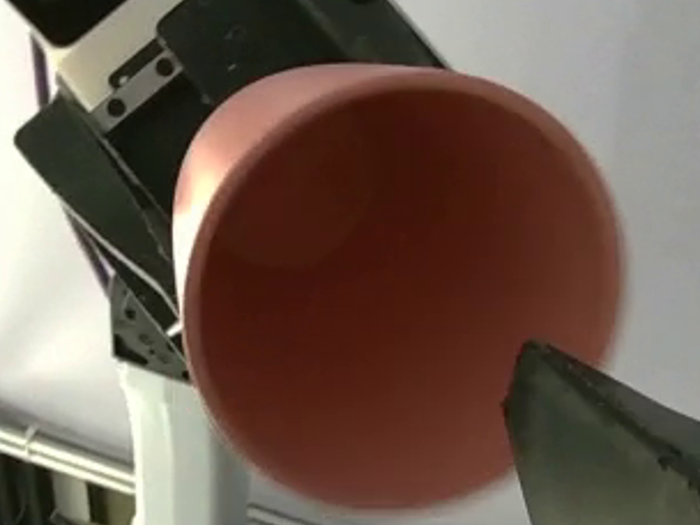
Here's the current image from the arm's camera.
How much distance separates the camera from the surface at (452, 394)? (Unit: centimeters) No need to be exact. 18
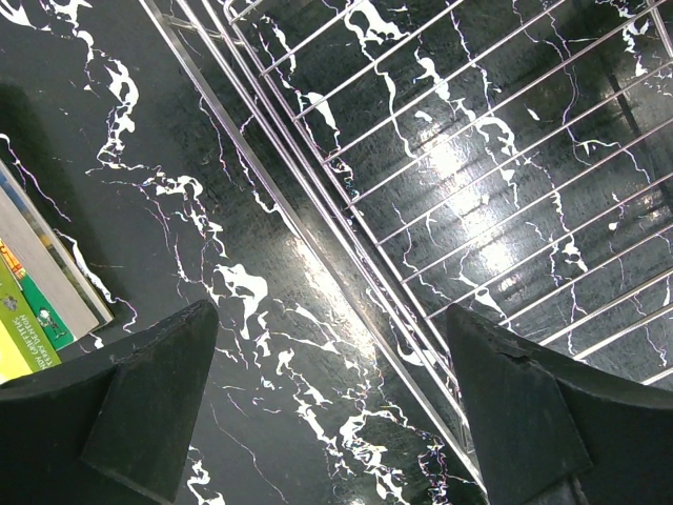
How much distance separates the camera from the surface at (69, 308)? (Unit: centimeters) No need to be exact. 27
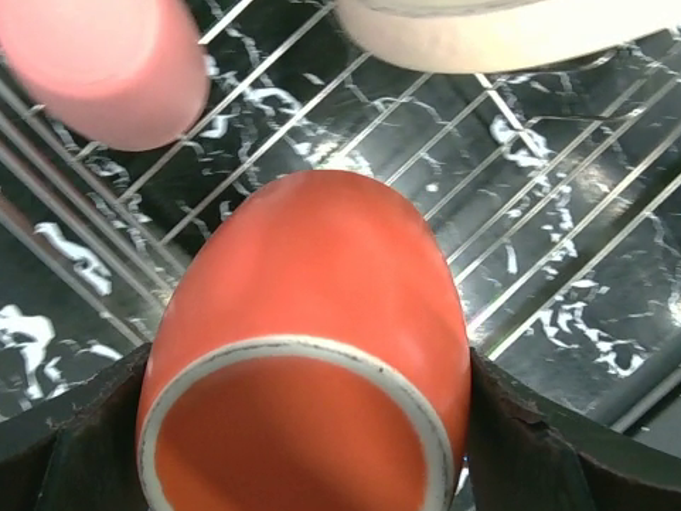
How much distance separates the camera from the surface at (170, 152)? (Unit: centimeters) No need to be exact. 31
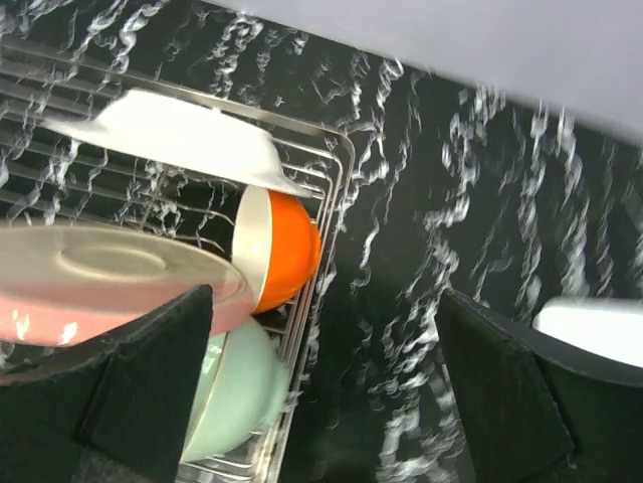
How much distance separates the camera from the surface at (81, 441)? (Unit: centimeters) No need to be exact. 7
